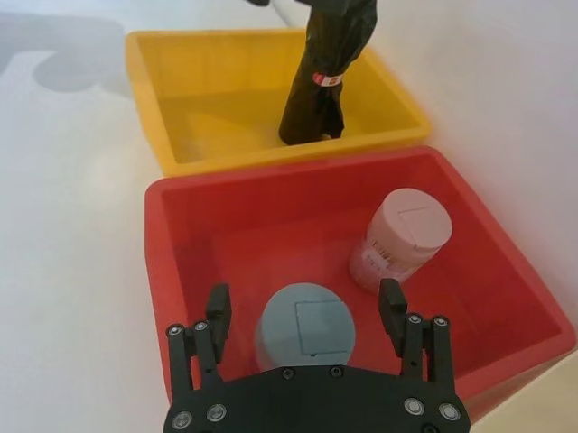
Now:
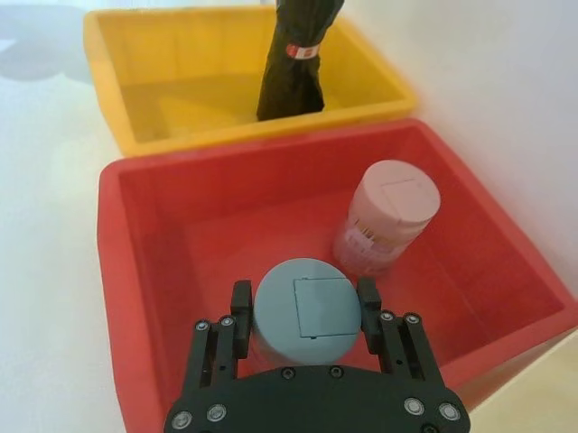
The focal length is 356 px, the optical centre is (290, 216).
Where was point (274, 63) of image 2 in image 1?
[299, 88]
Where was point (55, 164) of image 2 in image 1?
[92, 174]
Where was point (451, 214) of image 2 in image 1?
[460, 238]
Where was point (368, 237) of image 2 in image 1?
[385, 258]
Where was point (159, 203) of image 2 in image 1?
[192, 217]
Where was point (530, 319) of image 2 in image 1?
[530, 341]
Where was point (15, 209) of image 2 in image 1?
[57, 215]
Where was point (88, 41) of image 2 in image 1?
[130, 62]
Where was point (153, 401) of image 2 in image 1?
hidden
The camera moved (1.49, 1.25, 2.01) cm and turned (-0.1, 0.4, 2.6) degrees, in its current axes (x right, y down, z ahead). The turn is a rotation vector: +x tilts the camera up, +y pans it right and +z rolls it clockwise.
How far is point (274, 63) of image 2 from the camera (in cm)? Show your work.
Same point in image 1: (299, 88)
Lens distortion: small
Corrected for the turn = (299, 88) rotated by (0.1, -0.4, -2.6) degrees = (291, 87)
Parallax in y = 87 - 63 = 24 px
Pixels from centre = 87 - 216 = -129 px
Depth = (focal length * move down - pixels from centre * move ahead) / parallax = (356 * 1.25 - (-129) * 2.01) / 24 = (445 - (-259.29)) / 24 = 704.29 / 24 = 29.3 cm
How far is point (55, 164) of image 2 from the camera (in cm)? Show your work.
Same point in image 1: (92, 174)
Lens distortion: small
Corrected for the turn = (92, 174) rotated by (0.1, -0.4, -2.6) degrees = (87, 182)
Parallax in x = 87 - 55 = 32 px
Pixels from centre = 87 - 290 = -203 px
Depth = (focal length * move right - pixels from centre * move ahead) / parallax = (356 * 1.49 - (-203) * 2.01) / 32 = (530.44 - (-408.03)) / 32 = 938.47 / 32 = 29.3 cm
